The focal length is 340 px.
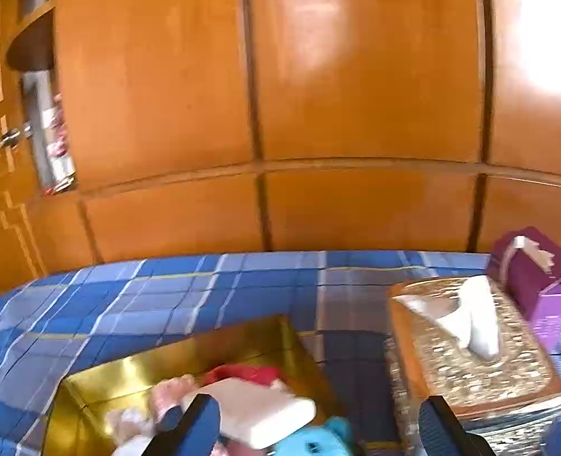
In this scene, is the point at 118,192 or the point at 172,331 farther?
the point at 118,192

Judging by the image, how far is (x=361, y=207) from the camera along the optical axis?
57.9 centimetres

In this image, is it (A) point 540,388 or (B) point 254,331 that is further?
(B) point 254,331

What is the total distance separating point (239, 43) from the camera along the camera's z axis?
49.7 cm

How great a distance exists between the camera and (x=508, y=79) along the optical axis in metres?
0.450

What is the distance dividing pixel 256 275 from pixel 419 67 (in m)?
0.425

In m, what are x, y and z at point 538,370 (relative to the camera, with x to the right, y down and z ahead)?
(0.179, 0.089, 0.173)

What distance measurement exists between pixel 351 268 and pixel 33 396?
0.511 metres

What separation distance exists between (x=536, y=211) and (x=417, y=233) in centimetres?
25.1

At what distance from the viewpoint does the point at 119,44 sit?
0.507 metres

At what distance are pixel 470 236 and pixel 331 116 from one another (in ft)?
1.091

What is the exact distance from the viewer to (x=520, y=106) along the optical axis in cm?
46.3

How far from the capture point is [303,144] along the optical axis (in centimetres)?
55.1

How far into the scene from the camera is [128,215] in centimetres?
63.5

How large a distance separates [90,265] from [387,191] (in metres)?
0.637

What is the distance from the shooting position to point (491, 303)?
0.212 meters

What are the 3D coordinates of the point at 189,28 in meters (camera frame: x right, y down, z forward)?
(-0.156, -0.341, 0.492)

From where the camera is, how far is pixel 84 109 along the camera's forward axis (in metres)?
0.558

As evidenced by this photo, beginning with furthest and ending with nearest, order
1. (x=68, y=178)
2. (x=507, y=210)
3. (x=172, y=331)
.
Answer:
1. (x=68, y=178)
2. (x=507, y=210)
3. (x=172, y=331)

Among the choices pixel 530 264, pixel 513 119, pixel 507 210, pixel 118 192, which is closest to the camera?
pixel 530 264

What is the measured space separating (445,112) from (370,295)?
0.326m

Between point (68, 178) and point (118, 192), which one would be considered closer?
point (118, 192)

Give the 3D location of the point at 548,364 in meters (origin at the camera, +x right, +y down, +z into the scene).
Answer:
(0.192, 0.087, 0.176)
